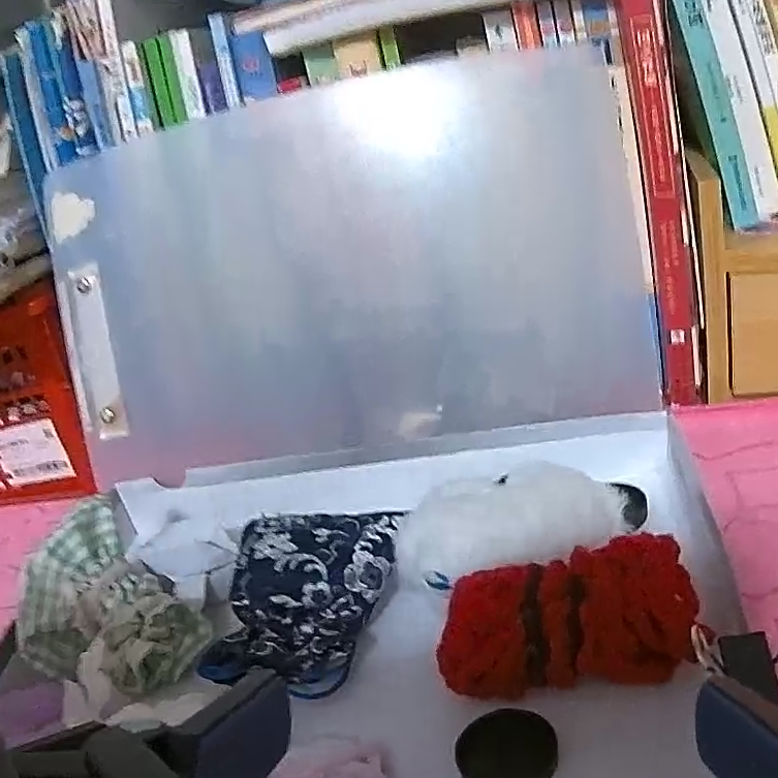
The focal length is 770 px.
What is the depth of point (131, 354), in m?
0.387
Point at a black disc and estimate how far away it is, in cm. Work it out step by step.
Position in the image: (506, 752)
Opposite edges: (460, 773), (556, 736)
Apparent span = sqrt((556 - 460)**2 + (773 - 736)**2) = 103 px
Real span ~ 3.4 cm
Distance = focal length * real span / apparent span = 770 * 3.4 / 103 = 25.4 cm
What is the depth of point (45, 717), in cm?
25.1
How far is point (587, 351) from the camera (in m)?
0.388
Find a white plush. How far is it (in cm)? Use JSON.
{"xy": [510, 504], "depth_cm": 30.3}
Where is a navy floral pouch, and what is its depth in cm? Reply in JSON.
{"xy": [313, 586], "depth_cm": 29.2}
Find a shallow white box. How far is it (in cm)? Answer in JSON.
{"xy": [701, 504], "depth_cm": 29.6}
